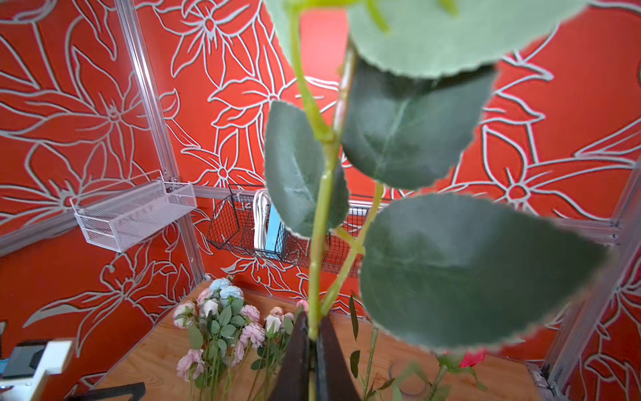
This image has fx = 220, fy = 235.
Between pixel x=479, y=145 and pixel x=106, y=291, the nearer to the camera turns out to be pixel x=479, y=145.
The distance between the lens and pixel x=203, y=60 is 64.1 cm.
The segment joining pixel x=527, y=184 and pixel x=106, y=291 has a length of 114.3 cm.
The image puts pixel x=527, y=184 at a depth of 48.2 cm.
